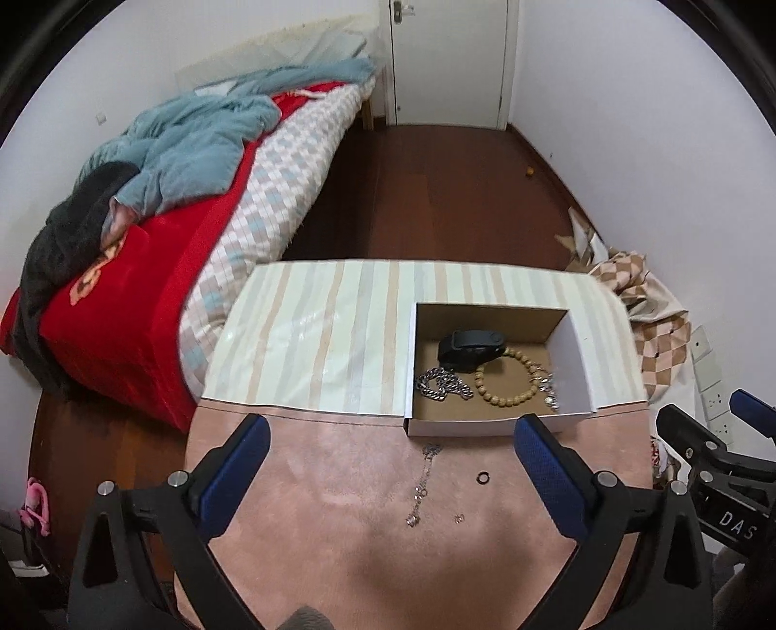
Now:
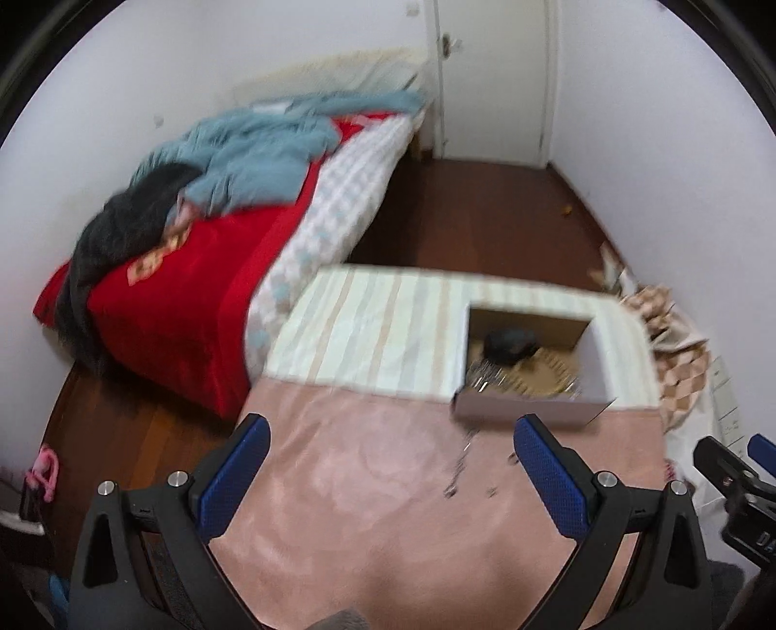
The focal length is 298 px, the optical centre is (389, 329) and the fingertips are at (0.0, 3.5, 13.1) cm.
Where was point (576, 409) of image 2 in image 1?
[552, 417]
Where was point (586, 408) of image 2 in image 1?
[564, 421]
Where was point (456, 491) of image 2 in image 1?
[420, 519]
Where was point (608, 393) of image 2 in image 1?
[589, 394]
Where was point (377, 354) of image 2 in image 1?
[318, 368]
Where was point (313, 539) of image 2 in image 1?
[277, 575]
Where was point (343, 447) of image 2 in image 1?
[292, 478]
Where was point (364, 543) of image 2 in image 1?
[329, 578]
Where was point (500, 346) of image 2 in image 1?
[462, 346]
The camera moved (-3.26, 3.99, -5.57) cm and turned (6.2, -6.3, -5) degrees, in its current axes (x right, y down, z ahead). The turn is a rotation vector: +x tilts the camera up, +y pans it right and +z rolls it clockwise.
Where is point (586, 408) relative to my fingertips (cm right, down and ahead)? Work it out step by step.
Same point in image 1: (564, 421)
Lens distortion: large, but it mostly cancels out here
With the camera's turn undone = (564, 421) rotated by (-6.2, 6.3, 5) degrees = (609, 485)
Parallax in y = 485 - 408 = 77 px
Pixels from centre = 485 - 329 = 156 px
Depth = (focal length · move down - pixels from centre · move ahead) / parallax = (298 · 3.99 - 156 · (-5.57)) / 77 = (1189.02 - (-868.92)) / 77 = 2057.94 / 77 = 26.7 cm
Right of the camera ≈ 21.6 cm
Down from the camera ≈ 8.7 cm
From the fingertips = (right, down, depth) - fingertips = (21.6, 8.7, 26.7) - (0.0, 3.5, 13.1) = (21.6, 5.2, 13.6) cm
Between the fingers? no
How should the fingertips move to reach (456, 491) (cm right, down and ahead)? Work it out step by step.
Same point in image 1: (420, 519)
Lens distortion: too large to triangulate
Estimated depth ≈ 27.1 cm
Right of the camera ≈ 6.9 cm
Down from the camera ≈ 16.8 cm
From the fingertips = (right, down, depth) - fingertips = (6.9, 16.8, 27.1) - (0.0, 3.5, 13.1) = (6.9, 13.3, 14.0) cm
Between the fingers? no
